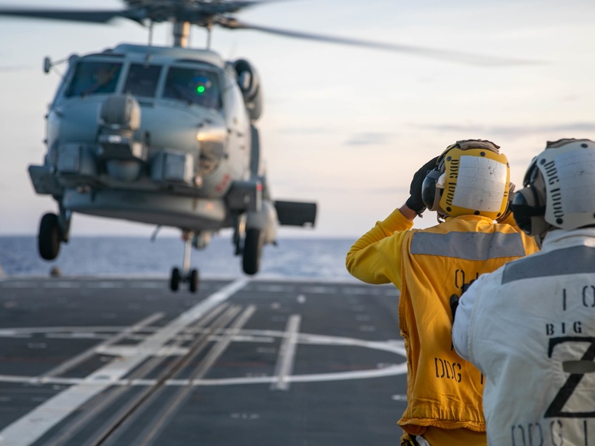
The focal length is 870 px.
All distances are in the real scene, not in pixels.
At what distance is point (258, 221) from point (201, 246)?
2.24 meters

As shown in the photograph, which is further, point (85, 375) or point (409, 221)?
point (85, 375)

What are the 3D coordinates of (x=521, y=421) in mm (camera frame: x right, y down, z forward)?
(676, 598, 2615)

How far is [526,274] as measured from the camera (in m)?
2.66

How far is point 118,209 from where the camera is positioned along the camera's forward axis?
46.4 feet

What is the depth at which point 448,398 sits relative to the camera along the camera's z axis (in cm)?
352

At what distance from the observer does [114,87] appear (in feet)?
46.6

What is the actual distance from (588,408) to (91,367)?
1056 cm

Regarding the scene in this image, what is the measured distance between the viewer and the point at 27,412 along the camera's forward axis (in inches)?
360

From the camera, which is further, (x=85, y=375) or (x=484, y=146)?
(x=85, y=375)

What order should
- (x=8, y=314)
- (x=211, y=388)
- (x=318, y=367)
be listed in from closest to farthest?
(x=211, y=388) → (x=318, y=367) → (x=8, y=314)

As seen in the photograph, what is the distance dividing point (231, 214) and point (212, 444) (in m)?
9.01

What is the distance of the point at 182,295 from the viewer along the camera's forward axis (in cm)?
2623

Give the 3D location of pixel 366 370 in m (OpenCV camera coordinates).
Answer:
(1.02, 2.17, 12.71)

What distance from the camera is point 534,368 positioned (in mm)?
2594

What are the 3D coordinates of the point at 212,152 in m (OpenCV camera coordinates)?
(-1.43, -1.19, 14.46)

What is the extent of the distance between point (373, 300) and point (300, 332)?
30.8 feet

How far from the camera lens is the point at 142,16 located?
15.7m

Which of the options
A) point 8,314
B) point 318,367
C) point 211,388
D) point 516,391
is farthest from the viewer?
point 8,314

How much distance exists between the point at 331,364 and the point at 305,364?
0.40 meters

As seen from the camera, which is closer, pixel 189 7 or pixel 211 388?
pixel 211 388

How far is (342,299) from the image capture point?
26453 mm

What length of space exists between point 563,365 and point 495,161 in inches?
51.4
